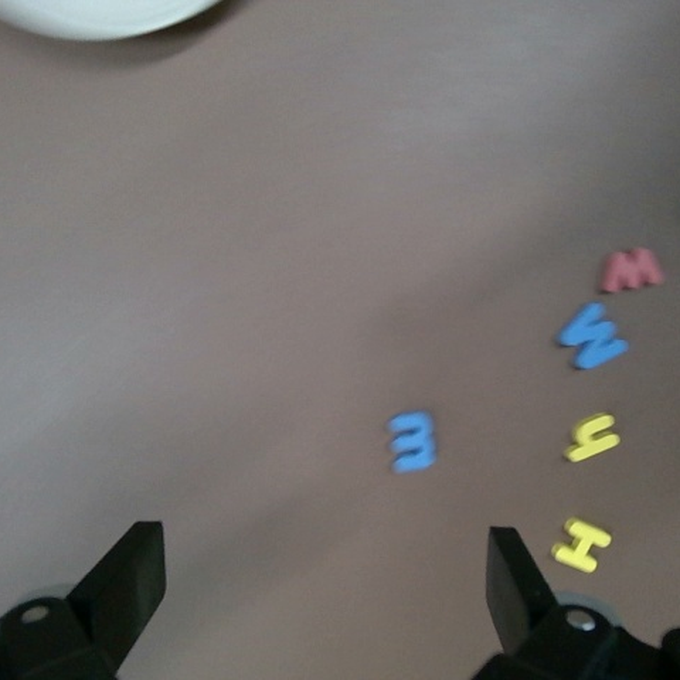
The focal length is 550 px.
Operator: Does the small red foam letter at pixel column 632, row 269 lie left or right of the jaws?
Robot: Right, I think.
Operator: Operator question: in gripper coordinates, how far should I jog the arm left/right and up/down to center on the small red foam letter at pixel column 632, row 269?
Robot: Move 182 mm to the right and 94 mm up.
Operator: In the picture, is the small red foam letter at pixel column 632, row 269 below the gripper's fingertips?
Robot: No.
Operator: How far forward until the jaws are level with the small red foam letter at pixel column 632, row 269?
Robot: Something like 191 mm.
